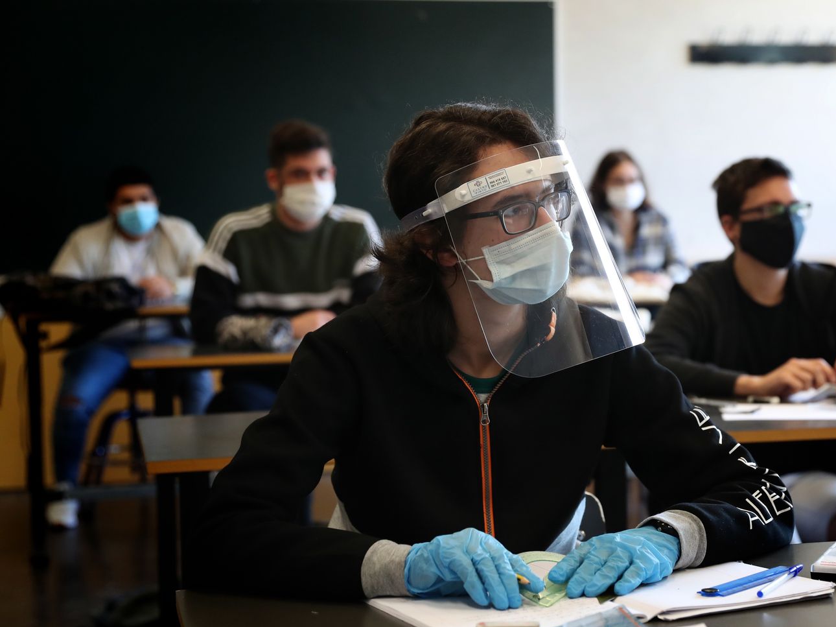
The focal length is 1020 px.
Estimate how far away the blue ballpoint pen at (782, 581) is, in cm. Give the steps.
Edges: (758, 597), (803, 564)
True size parallel to the image plane ≈ 5.8 cm
Size in pixels = sqrt((803 - 758)^2 + (597 - 564)^2) = 56 px
Depth = focal length * true size / size in pixels = 1020 * 5.8 / 56 = 105.6 cm
